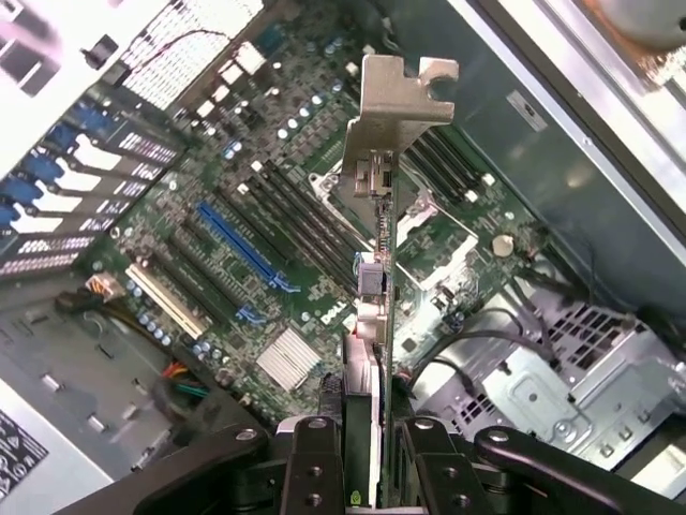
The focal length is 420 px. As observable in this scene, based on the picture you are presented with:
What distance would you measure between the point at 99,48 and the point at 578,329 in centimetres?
40.0

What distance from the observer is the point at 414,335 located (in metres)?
0.387

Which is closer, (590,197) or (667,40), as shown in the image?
(590,197)

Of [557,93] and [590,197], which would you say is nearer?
[557,93]

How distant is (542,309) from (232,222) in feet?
0.994

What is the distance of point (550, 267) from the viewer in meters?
0.399

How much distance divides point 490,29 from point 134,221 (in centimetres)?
31.6

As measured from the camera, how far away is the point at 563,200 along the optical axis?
0.308 m

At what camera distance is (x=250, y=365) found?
385mm

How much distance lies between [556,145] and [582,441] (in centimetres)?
22.1

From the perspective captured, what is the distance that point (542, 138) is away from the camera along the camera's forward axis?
260 millimetres

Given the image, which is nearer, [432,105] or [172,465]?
[172,465]

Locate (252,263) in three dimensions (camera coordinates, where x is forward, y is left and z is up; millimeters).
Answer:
(369, 78, -1)

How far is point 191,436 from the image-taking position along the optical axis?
0.289 metres

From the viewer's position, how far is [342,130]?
0.368 meters

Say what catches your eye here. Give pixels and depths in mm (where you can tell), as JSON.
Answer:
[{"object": "motherboard", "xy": [269, 259], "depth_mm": 377}, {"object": "gpu", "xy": [377, 215]}]

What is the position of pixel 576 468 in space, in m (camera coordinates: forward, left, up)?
(0.087, -0.049, -0.043)

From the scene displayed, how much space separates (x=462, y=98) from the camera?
0.318 m
